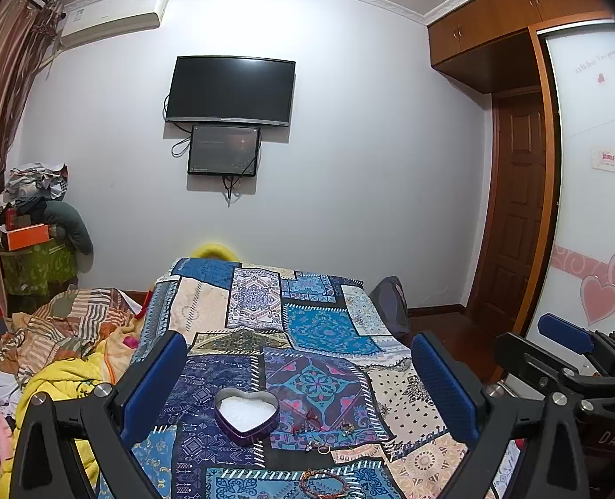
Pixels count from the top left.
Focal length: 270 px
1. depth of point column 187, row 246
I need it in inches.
59.8 inches
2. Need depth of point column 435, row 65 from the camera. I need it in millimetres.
1536 millimetres
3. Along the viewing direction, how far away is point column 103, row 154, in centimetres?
123.7 centimetres
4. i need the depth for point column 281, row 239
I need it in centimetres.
164.7 centimetres
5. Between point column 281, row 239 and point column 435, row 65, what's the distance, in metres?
1.781 metres
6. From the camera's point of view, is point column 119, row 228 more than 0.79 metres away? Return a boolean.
true
